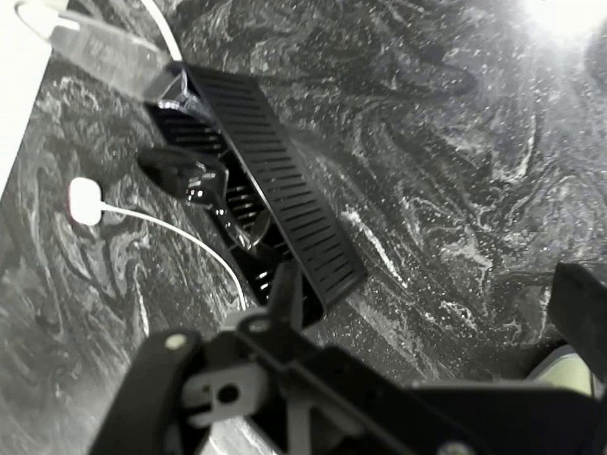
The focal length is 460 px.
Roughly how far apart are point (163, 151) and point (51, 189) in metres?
0.416

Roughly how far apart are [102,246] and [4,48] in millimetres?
311

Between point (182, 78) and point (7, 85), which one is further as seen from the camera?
point (7, 85)

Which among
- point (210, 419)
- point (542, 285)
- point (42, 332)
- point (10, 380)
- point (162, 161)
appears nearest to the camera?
point (210, 419)

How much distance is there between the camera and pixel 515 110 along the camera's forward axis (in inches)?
15.26

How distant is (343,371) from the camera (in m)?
0.091

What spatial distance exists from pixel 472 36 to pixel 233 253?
28.6 cm

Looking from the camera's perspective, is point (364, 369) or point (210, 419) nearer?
point (364, 369)

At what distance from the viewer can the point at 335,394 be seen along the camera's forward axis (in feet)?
0.275

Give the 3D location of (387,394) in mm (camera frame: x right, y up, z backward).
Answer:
(15, -30, -83)

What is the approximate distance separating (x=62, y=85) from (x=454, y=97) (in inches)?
20.28

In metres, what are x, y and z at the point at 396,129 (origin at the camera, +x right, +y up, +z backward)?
(0.090, 0.094, -0.440)

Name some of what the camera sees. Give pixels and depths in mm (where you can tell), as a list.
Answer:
- clear plastic utensil [105, 59]
- matte black oblong case [286, 182]: 450 mm
- glossy black utensil [173, 169]: 368 mm

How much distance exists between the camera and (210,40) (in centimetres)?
52.0

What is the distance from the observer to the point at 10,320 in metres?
0.817

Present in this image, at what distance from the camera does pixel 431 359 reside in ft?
1.541

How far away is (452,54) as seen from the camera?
15.90 inches

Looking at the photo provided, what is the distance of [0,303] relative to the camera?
32.25 inches
